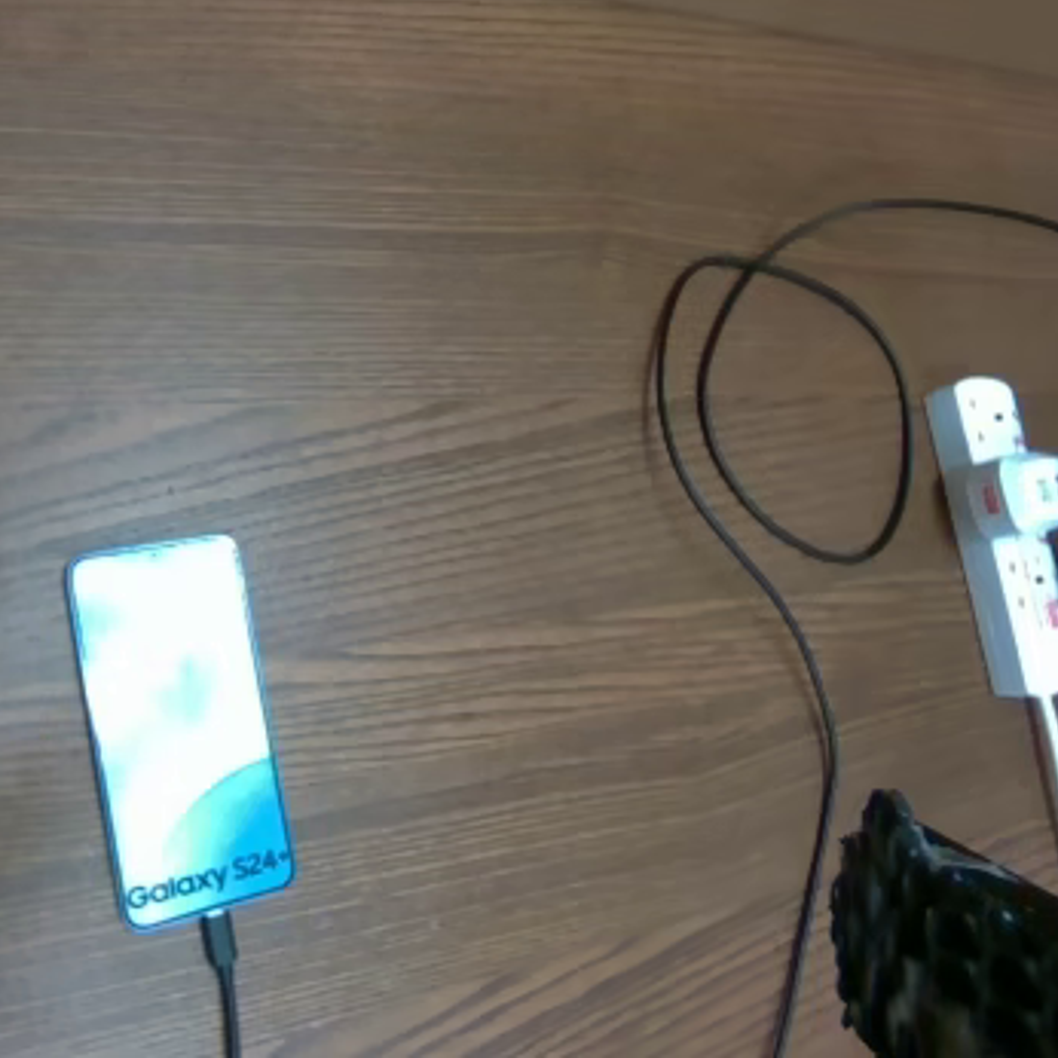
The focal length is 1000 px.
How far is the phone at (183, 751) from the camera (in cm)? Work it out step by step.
True size ≈ 15.7 cm
Opposite edges: (147, 544), (211, 908)
Size in pixels = √((211 − 147)² + (908 − 544)²) = 370 px
Depth = focal length × true size / size in pixels = 1000 × 15.7 / 370 = 42.4 cm
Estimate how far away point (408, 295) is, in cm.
52.1
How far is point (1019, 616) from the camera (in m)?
0.622
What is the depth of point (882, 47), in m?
0.711
